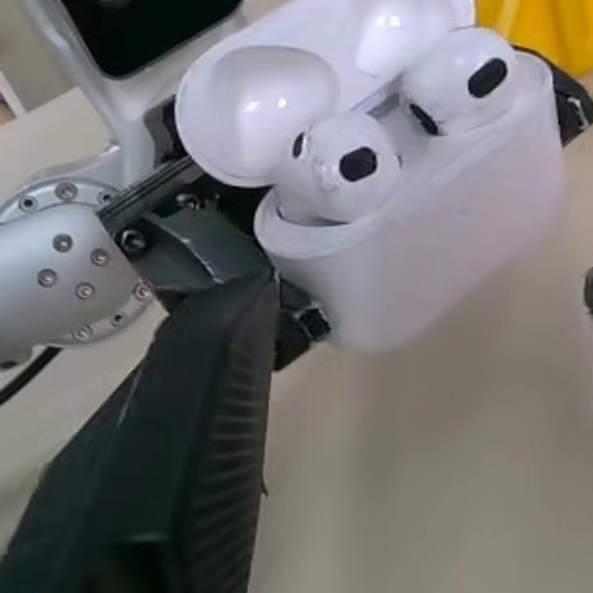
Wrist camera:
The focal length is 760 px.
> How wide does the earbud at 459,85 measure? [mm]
19
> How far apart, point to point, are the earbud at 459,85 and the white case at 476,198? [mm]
18
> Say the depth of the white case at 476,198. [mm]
122
